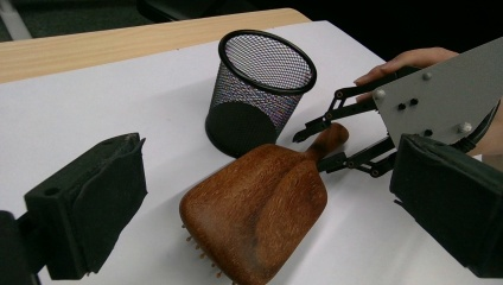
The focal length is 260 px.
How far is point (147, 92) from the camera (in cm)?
29.6
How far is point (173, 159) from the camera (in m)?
0.250
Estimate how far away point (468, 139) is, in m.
0.179
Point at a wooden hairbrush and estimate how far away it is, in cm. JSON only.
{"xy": [252, 209], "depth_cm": 18.4}
